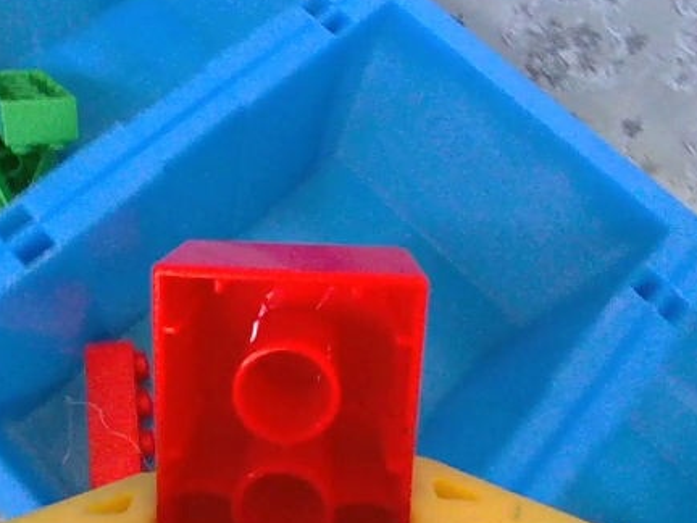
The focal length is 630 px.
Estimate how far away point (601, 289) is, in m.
0.227
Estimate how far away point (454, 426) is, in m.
0.245
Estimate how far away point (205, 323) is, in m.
0.072
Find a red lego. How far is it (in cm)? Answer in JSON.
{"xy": [289, 347], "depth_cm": 6.6}
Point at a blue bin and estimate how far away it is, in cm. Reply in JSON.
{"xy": [275, 91], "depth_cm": 22.3}
